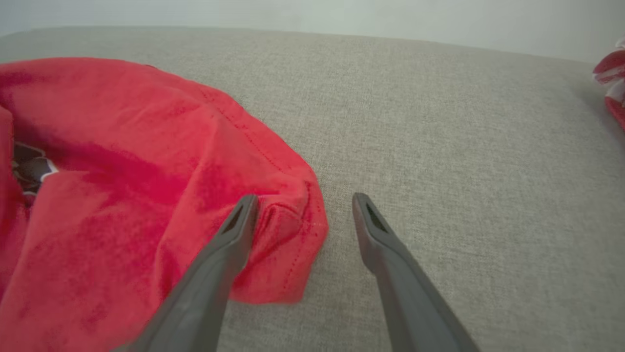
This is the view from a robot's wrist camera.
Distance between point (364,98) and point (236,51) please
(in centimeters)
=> Close to 13.9cm.
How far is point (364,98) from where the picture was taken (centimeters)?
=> Roughly 17.9cm from the viewpoint.
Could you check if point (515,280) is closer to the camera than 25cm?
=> Yes
